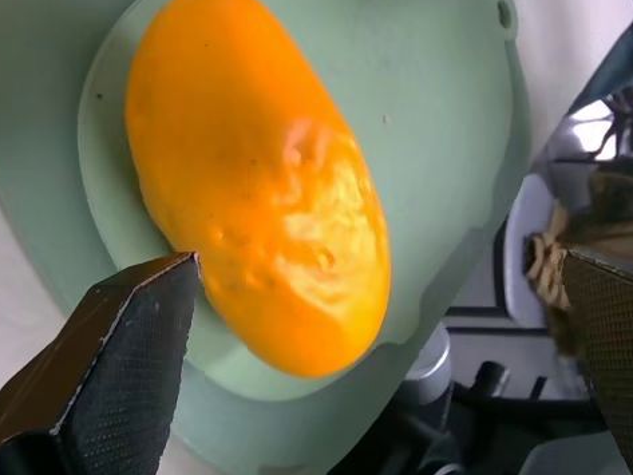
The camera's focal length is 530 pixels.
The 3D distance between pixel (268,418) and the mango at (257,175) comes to 3.8 in.
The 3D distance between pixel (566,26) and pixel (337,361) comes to 16.0 in.
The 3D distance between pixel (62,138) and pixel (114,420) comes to 3.6 in.
